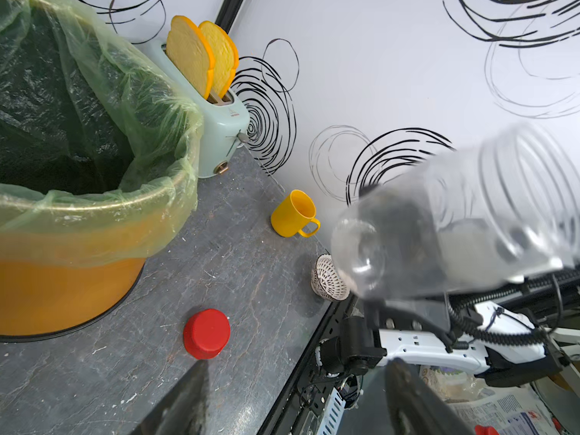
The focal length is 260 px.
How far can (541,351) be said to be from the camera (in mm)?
392

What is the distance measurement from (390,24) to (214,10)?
452mm

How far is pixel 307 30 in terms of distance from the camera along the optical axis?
2.099ft

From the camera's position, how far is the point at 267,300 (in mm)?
549

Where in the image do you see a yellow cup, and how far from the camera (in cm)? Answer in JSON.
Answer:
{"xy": [292, 213], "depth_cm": 61.4}

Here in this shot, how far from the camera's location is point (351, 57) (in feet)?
2.00

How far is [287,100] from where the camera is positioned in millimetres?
729

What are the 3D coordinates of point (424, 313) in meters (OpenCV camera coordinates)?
(0.100, 0.067, 0.188)

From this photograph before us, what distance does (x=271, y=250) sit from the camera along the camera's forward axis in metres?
0.63

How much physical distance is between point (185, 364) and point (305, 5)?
0.75m

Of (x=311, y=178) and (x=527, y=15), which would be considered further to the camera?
(x=311, y=178)

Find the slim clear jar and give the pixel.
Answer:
(461, 226)

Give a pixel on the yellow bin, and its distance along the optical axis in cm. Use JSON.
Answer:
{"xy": [31, 291], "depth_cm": 24.0}

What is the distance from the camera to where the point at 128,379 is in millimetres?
353

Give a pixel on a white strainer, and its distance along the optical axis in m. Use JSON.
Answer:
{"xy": [327, 279], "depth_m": 0.627}

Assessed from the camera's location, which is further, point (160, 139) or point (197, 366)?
point (160, 139)

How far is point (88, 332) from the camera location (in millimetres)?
355

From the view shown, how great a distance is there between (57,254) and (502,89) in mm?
711

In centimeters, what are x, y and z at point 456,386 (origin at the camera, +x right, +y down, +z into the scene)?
(42.2, 39.9, 63.0)

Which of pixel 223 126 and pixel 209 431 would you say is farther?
pixel 223 126

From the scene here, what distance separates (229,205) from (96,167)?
28.7 cm
